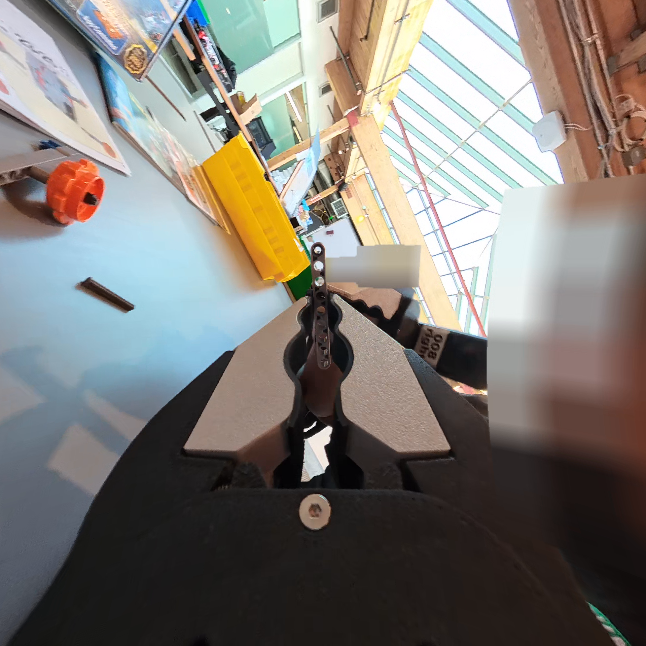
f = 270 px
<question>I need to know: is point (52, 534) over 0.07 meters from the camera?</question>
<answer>yes</answer>
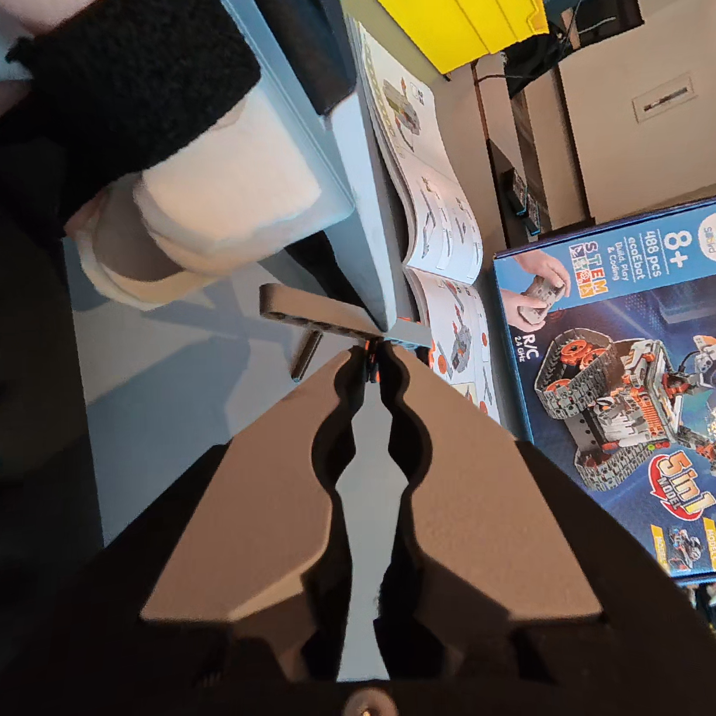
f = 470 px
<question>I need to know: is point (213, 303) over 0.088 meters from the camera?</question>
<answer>yes</answer>
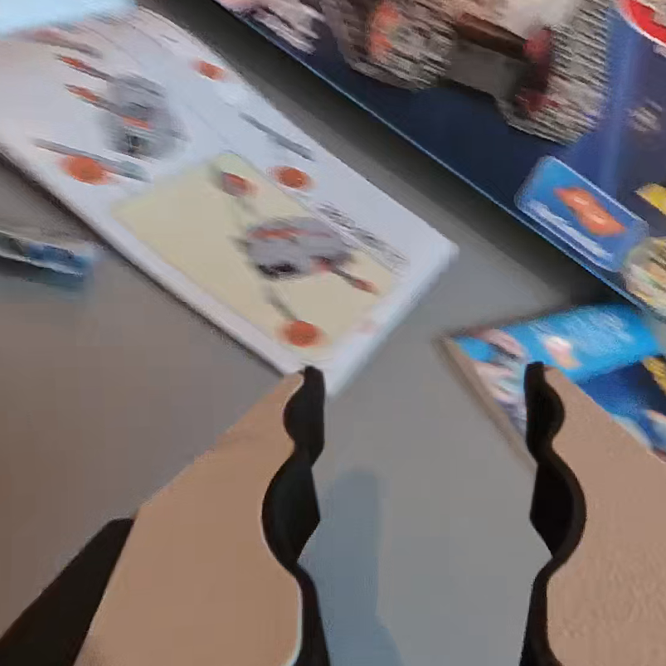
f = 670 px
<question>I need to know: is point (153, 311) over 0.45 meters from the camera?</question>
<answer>no</answer>
